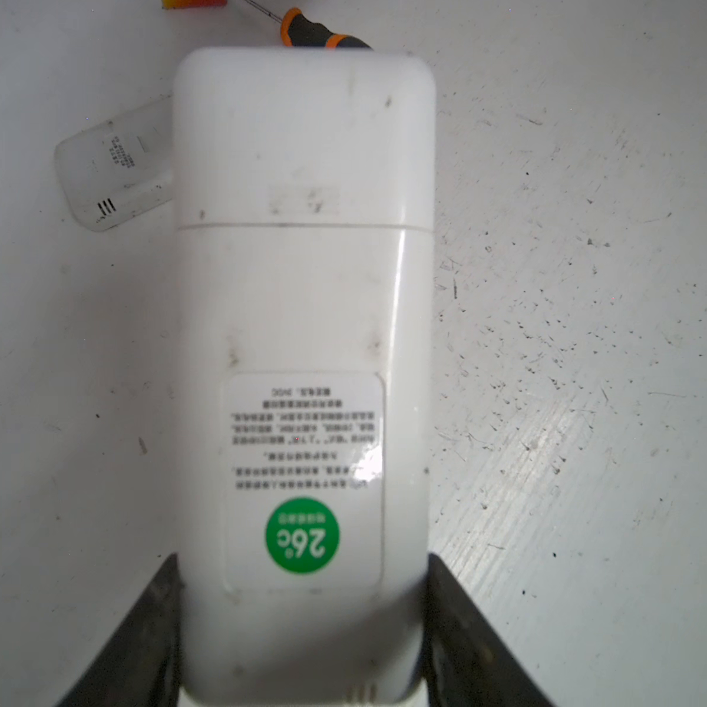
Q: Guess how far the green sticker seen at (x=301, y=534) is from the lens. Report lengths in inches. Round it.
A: 3 in.
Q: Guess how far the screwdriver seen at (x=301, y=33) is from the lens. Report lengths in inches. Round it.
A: 10 in.
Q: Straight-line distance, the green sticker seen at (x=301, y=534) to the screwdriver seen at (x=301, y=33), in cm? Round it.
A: 27 cm.
